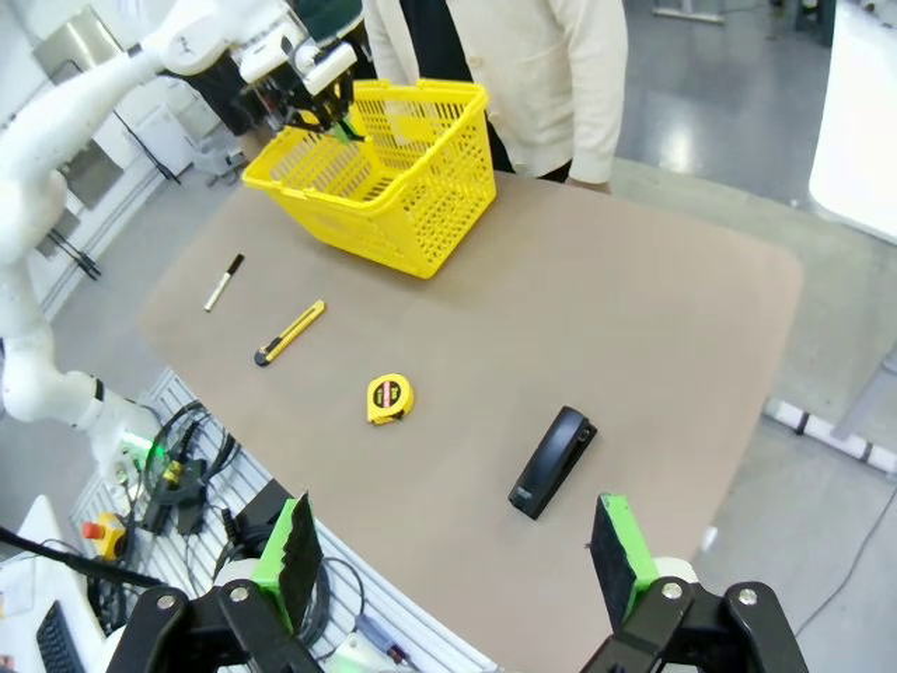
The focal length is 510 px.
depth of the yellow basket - 0.57 meters
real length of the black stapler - 0.11 meters
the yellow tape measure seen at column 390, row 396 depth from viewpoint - 0.63 meters
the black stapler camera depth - 0.49 meters
